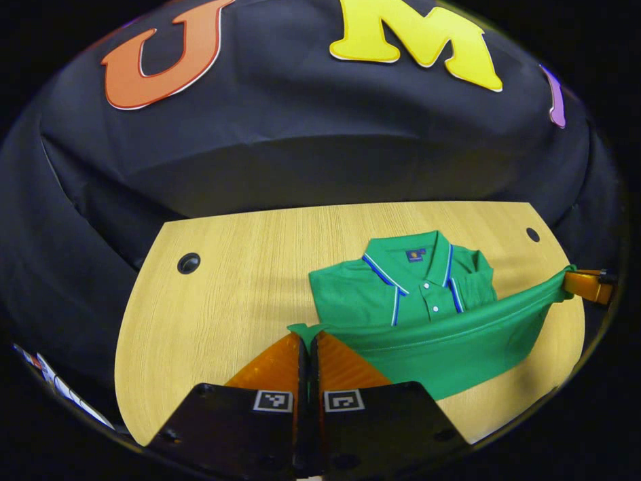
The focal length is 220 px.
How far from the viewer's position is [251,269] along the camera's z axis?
0.367 m

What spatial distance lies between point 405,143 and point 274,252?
1.051 feet

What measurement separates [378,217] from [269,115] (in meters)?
0.295

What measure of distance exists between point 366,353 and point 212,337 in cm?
23.3

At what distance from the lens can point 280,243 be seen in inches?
15.81

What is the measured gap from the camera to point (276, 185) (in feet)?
1.238

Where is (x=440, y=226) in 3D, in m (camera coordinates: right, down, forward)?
(0.247, -0.034, 0.400)

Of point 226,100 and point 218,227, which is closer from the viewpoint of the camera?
point 226,100

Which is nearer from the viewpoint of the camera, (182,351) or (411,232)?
(182,351)

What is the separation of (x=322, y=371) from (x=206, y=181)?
39.4 cm

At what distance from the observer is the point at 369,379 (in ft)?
0.264

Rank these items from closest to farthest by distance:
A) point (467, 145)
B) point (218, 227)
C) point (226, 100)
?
point (226, 100), point (467, 145), point (218, 227)

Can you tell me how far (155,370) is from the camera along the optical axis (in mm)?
227

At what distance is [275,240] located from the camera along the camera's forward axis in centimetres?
40.7

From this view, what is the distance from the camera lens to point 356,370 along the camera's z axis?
3.52 inches

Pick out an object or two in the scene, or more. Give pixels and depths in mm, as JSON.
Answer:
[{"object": "green shirt", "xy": [422, 299], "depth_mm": 292}, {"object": "table", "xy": [218, 295], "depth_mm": 333}]

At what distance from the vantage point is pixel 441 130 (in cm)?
29.0

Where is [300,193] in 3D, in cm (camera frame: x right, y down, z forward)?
(-3.7, -10.0, 39.5)
